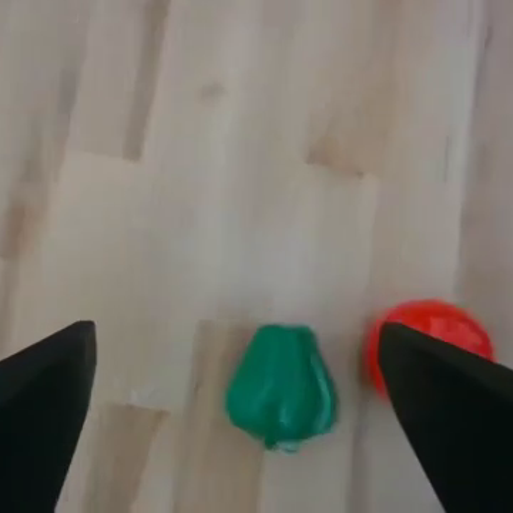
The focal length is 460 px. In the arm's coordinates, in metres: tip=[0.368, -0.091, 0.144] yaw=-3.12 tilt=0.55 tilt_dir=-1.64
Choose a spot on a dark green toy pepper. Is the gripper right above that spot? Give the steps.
Dark green toy pepper: at (281, 384)
Going straight down, the gripper lands at: (200, 348)
Offset right in the image ≈ 0.042 m
Offset up in the image ≈ -0.019 m
Image right, in the arm's axes = (cos(yaw), sin(yaw)) = (cos(-3.12), sin(-3.12)) = (-1.000, -0.022)
Image up, in the arm's axes = (-sin(yaw), cos(yaw)) = (0.022, -1.000)
Move = offset right × image right + offset up × image up = 0.042 × (-1.000, -0.022) + (-0.019) × (0.022, -1.000) = (-0.042, 0.018) m
New position = tip + move = (0.368, -0.091) + (-0.042, 0.018) = (0.326, -0.073) m
Length of the move = √((-0.042)² + 0.018²) = 0.046 m
Lined up (within 0.02 m)? 0.046 ≥ 0.02, so no
